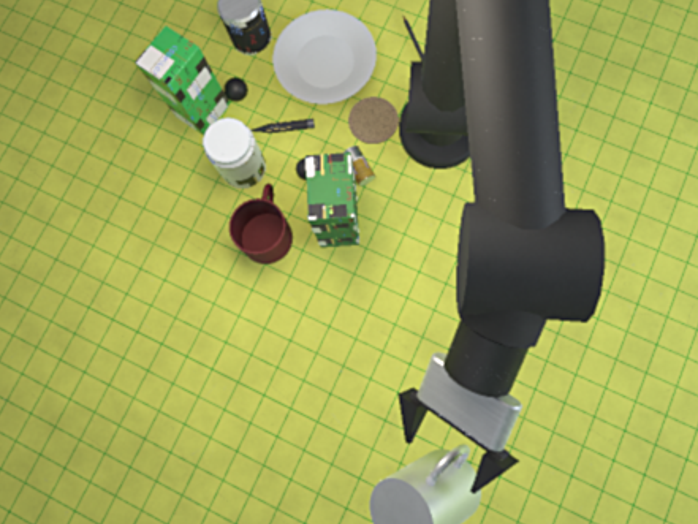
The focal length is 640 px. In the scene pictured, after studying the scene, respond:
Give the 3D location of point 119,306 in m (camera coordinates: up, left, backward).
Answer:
(-0.074, 0.385, -1.069)

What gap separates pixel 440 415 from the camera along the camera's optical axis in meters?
0.666

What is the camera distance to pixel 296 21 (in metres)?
1.131

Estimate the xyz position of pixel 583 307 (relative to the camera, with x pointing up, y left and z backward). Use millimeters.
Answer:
(-40, -206, -566)

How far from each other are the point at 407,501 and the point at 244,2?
0.812 meters

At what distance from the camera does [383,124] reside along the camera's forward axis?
1102 mm

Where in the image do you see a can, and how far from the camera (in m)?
[244,19], 1.041 m

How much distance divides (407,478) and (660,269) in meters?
0.610

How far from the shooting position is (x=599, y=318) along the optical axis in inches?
40.16

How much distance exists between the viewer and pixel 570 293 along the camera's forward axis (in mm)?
557

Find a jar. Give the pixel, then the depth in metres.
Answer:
[235,152], 0.973 metres

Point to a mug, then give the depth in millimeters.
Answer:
[424,501], 642 millimeters

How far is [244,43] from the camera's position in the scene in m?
1.105

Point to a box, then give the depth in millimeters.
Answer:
(184, 79), 959 millimeters

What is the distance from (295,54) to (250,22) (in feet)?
0.362

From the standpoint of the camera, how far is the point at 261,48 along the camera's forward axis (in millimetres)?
1135

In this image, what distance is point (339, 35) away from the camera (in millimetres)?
1139

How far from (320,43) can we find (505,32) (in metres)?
0.658
